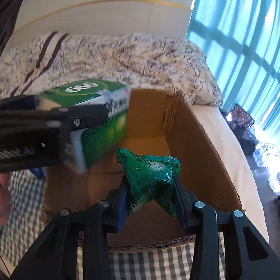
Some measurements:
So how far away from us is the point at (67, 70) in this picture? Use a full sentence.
The estimated depth of the point at (67, 70) from the camera is 58.7 cm.
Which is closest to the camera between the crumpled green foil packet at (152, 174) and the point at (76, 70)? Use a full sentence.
Of the crumpled green foil packet at (152, 174) and the point at (76, 70), the lower depth value goes to the crumpled green foil packet at (152, 174).
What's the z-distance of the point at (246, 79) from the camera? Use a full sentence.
Along the camera's viewing axis, the point at (246, 79) is 106.5 cm out.
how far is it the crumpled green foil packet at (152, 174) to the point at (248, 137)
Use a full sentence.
The actual distance between the crumpled green foil packet at (152, 174) and the point at (248, 137) is close to 176.8 cm.
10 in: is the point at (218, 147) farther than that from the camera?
Yes.
